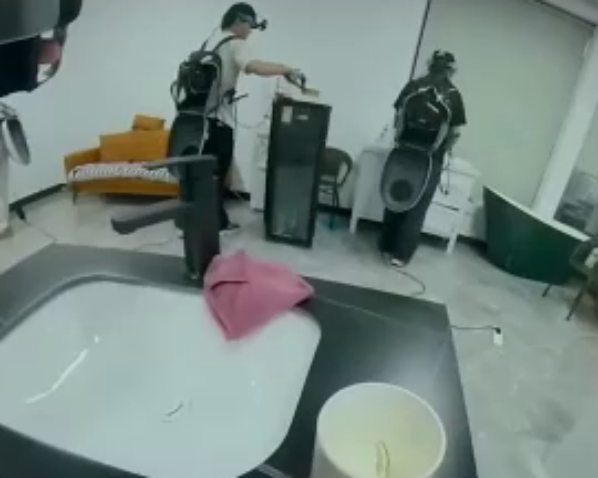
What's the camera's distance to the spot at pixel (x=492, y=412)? Roughly 122.3 cm.
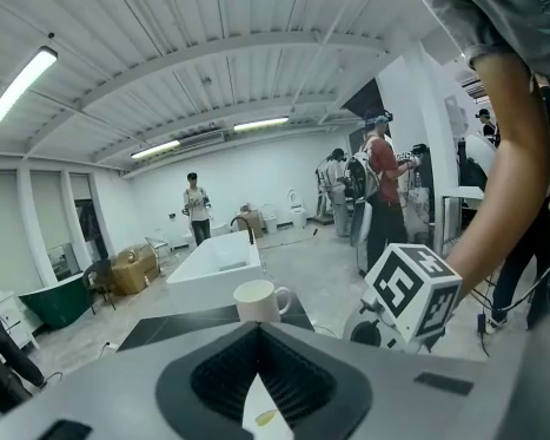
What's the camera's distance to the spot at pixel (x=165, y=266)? Roughly 345.9 cm.
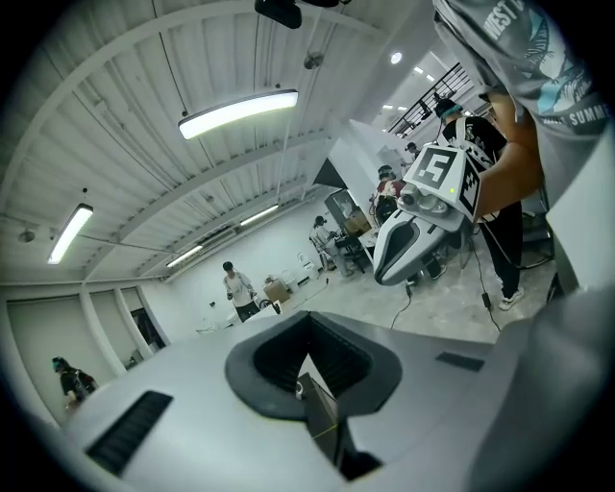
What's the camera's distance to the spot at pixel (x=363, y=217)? Roughly 316.4 cm.
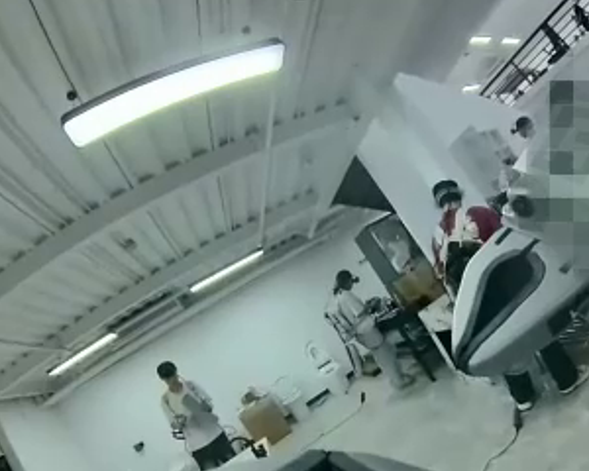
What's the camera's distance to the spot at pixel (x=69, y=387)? Roughly 393.6 cm.
